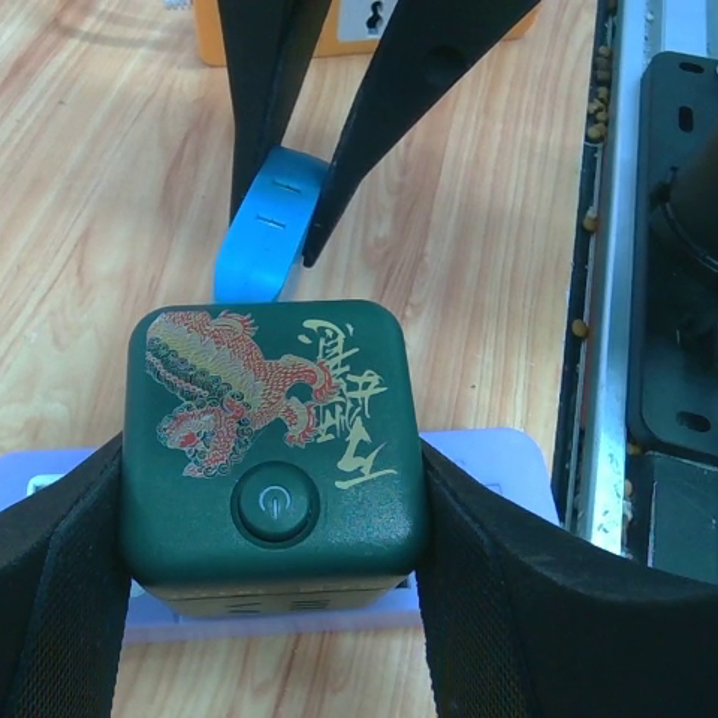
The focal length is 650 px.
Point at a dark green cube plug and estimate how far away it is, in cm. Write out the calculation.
Location: (278, 524)
Endpoints: (124, 463), (419, 453)
Span in pixels = sqrt((419 - 124)^2 + (463 - 453)^2) = 295 px
Actual span ≈ 5.4 cm
Distance from the camera = focal length * actual span / span in pixels = 650 * 5.4 / 295 = 11.9 cm
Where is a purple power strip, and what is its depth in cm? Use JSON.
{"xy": [498, 456], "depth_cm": 18.0}
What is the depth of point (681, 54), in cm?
29.9
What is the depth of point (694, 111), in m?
0.281
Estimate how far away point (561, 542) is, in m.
0.086
